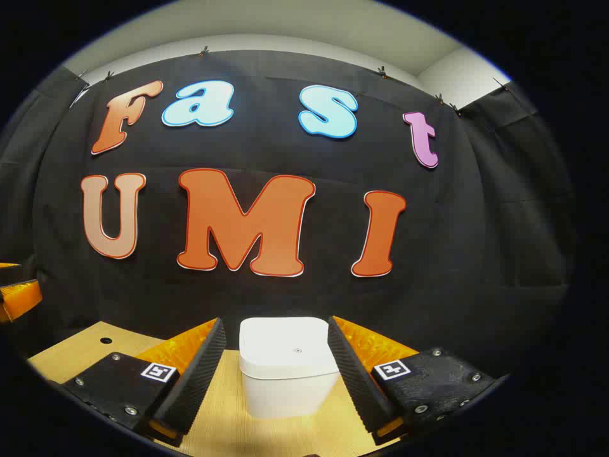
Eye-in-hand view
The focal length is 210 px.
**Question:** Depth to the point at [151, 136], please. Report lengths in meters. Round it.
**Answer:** It's 0.39 m away.

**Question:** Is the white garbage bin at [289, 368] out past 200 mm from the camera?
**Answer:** yes

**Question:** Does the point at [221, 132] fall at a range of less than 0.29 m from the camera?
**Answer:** no

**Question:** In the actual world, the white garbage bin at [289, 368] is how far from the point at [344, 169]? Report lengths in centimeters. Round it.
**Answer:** My estimate is 54 cm.

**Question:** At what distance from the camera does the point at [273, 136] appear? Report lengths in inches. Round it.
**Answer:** I'd say 19 in.

